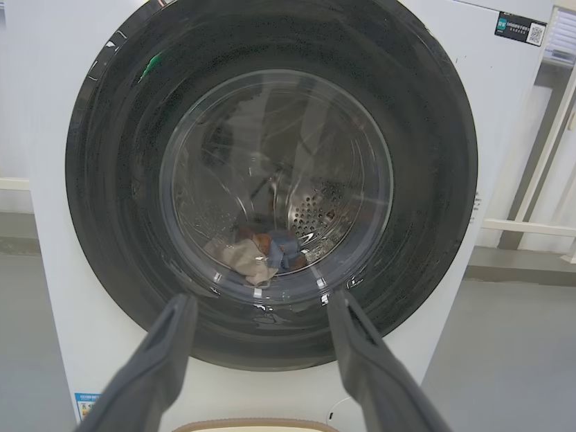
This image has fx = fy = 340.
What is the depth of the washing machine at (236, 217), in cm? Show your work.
Physical size ≈ 55.5 cm
Edges: (35, 217), (481, 217)
Size in the image = 481 - 35 = 446 px
Depth = focal length · physical size / size in the image = 340 · 55.5 / 446 = 42.3 cm
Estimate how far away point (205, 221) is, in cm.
45.1
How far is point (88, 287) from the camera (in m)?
0.421
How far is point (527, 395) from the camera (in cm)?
76.8
